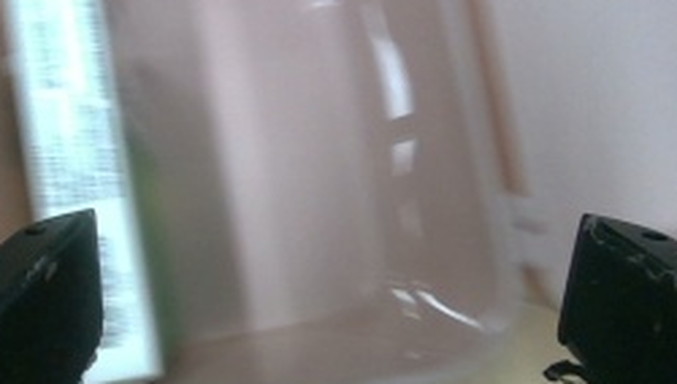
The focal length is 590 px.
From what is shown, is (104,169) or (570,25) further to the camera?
(570,25)

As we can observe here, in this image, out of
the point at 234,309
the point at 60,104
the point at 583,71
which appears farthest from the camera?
the point at 583,71

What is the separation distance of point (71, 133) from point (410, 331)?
171 mm

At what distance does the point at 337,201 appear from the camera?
0.953 ft

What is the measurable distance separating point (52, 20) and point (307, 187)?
0.441 ft

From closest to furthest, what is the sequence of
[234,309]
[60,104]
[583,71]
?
[60,104]
[234,309]
[583,71]

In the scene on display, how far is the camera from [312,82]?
0.295 metres

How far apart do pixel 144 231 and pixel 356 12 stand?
15.1 cm

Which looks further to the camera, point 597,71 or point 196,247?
point 597,71

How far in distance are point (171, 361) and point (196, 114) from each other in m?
0.119

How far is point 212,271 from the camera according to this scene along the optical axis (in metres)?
0.278

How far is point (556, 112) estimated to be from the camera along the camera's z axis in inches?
12.29

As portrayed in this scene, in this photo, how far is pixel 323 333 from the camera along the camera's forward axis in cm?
27.8

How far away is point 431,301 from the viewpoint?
0.285 metres

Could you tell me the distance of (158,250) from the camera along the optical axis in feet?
0.903

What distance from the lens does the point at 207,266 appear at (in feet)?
0.912

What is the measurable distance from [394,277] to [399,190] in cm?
4.2

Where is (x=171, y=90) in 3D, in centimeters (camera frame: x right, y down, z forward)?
(-8.2, -5.0, 28.4)

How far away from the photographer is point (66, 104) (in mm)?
221

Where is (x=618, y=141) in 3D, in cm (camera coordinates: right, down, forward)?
(14.0, -2.5, 31.6)

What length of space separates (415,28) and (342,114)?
5.3 centimetres

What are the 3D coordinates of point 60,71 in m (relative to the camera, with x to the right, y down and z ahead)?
(-0.109, -0.047, 0.222)

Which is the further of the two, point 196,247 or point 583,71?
point 583,71
